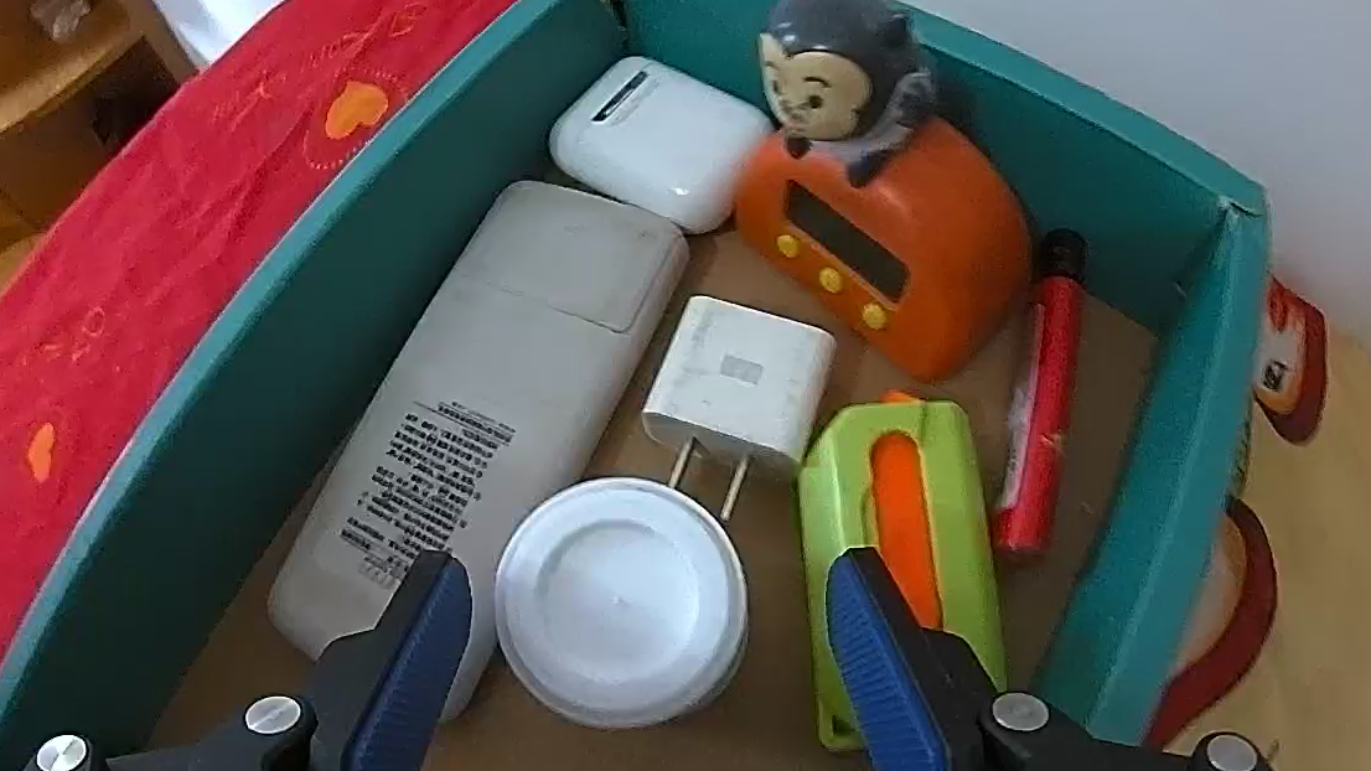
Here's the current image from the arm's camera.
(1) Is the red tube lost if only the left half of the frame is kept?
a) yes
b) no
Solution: a
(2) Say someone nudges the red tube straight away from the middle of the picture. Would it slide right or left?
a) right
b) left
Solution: a
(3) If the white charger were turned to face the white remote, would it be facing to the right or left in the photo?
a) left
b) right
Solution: a
